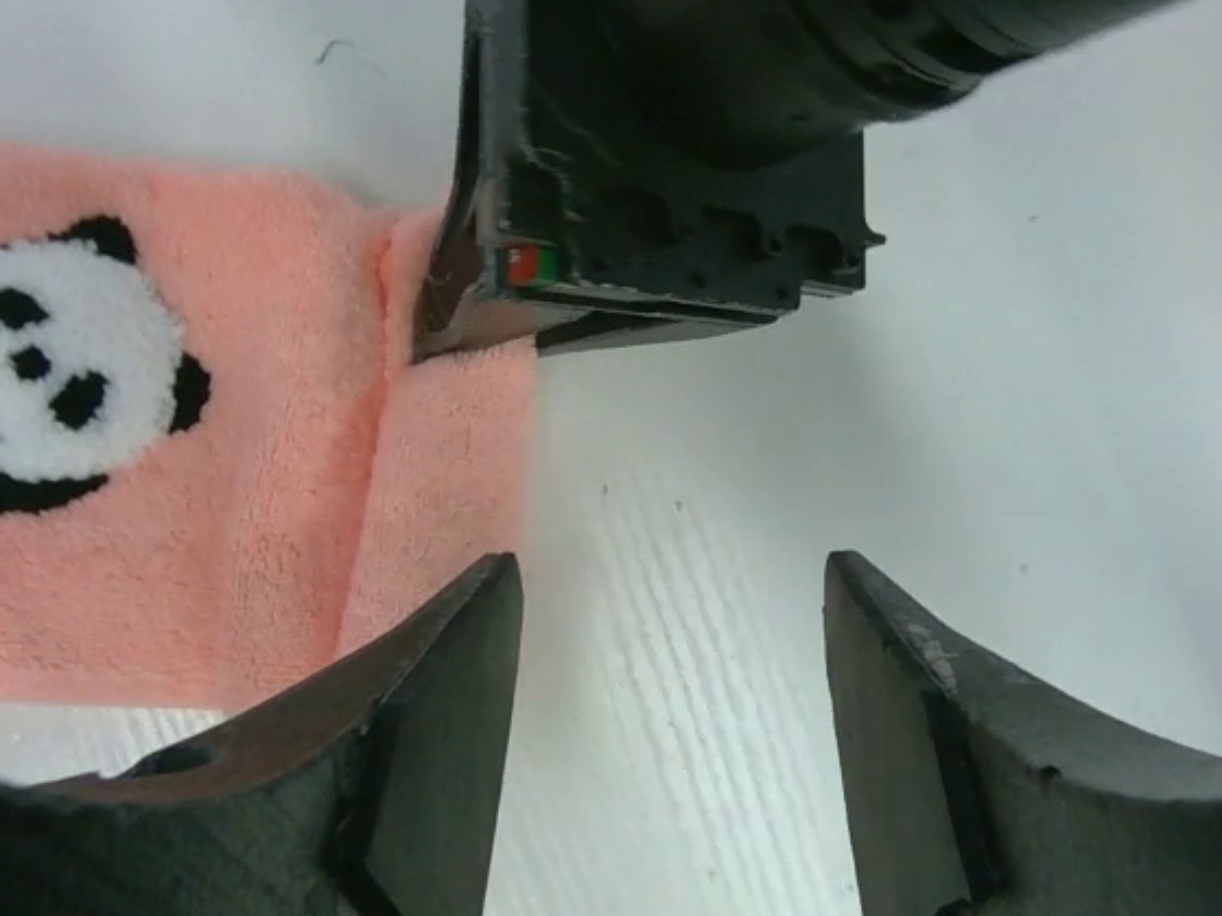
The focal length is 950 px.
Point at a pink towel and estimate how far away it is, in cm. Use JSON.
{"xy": [119, 475], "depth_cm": 21.6}
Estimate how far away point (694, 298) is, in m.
0.17
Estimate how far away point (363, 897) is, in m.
0.07
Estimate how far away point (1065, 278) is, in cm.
29.9
